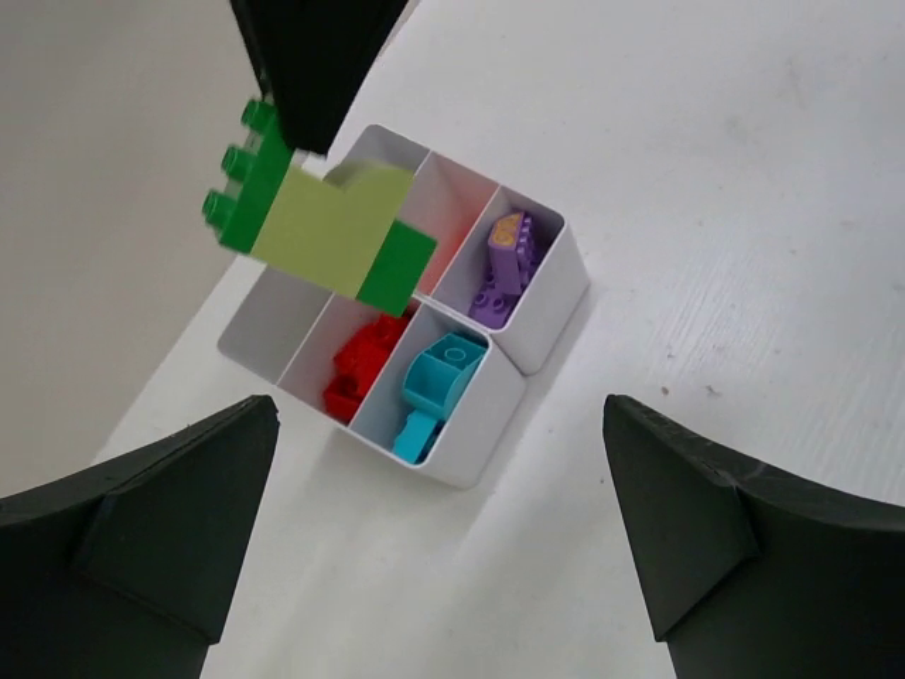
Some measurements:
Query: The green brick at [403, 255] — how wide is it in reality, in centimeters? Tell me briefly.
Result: To grasp the green brick at [403, 255], the gripper must open about 1.8 centimeters.
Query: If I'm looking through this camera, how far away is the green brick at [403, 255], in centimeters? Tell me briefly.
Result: The green brick at [403, 255] has a depth from the camera of 19.1 centimeters.
